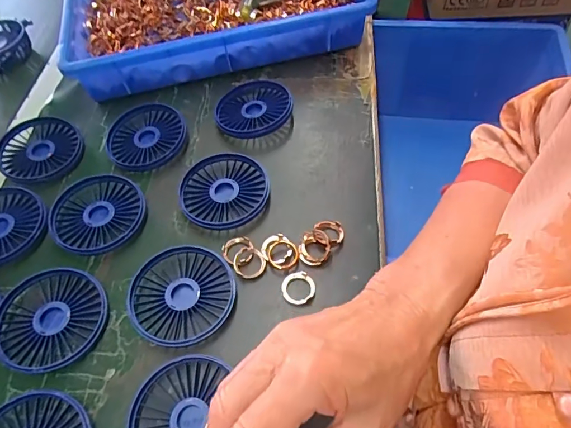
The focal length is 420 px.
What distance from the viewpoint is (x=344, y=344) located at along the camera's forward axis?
0.21 m

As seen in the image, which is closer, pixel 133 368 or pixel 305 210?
pixel 133 368

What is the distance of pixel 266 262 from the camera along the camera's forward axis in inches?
14.68

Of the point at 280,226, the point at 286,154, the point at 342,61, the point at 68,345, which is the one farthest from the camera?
the point at 342,61

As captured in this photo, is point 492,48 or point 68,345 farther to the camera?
point 492,48

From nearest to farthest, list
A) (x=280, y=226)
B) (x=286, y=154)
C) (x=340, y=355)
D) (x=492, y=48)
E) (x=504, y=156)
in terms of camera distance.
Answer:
1. (x=340, y=355)
2. (x=504, y=156)
3. (x=280, y=226)
4. (x=286, y=154)
5. (x=492, y=48)

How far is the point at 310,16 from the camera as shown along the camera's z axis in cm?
46.3

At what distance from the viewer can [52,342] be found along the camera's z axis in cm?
34.3

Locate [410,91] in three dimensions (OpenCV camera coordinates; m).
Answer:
(0.273, -0.268, 0.918)

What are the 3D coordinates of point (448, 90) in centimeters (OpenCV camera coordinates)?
(35.1, -26.5, 89.9)

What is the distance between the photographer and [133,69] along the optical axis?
47.6 cm

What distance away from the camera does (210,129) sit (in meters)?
0.47

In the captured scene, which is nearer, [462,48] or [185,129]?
[185,129]

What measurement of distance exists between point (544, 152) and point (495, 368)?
11.5 centimetres

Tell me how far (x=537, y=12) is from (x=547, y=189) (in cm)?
81.4

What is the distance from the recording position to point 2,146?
0.46 m

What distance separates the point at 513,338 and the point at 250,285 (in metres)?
0.22

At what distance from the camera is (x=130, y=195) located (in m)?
0.42

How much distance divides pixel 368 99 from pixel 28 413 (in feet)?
1.43

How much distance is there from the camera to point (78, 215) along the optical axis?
0.41 m

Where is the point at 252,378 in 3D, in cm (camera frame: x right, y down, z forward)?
(-1.7, 8.4, 21.5)

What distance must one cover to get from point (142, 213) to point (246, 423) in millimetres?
260

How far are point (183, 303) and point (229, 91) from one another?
26.9 centimetres
